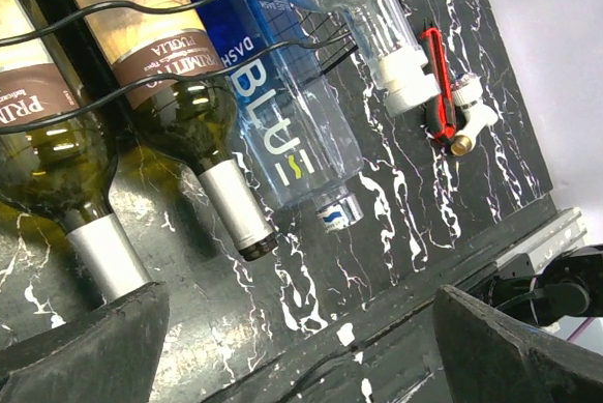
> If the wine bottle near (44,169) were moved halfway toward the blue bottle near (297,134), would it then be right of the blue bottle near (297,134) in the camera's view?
no
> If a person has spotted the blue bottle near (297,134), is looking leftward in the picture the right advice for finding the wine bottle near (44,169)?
yes
